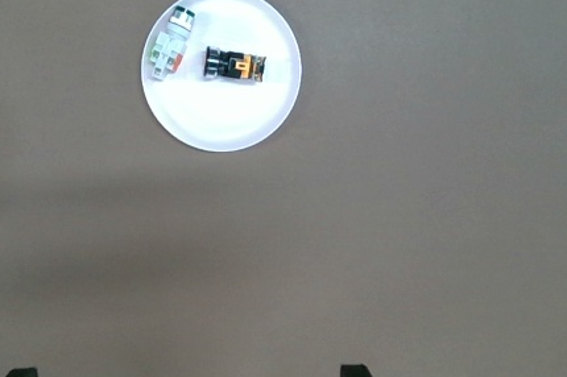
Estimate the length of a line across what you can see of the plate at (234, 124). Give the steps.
Physical span: about 18.4 cm
Opposite edges: (141, 70), (301, 70)
Apparent span = 301 - 141 = 160 px
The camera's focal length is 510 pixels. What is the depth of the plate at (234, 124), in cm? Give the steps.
Depth = focal length * physical span / apparent span = 510 * 18.4 / 160 = 58.6 cm
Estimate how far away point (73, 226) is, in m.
0.643
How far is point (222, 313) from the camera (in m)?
0.659
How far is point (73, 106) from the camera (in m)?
0.616
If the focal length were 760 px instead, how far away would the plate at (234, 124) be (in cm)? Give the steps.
Depth = focal length * physical span / apparent span = 760 * 18.4 / 160 = 87.4 cm
